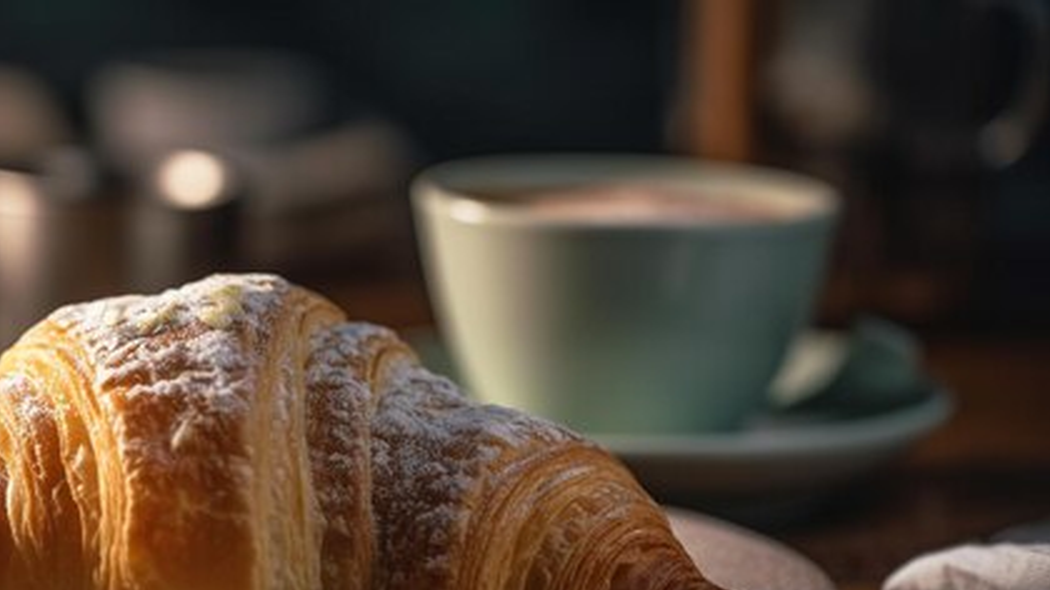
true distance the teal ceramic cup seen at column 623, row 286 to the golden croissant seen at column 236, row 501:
20.7 cm
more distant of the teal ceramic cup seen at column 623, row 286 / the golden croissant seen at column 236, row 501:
the teal ceramic cup
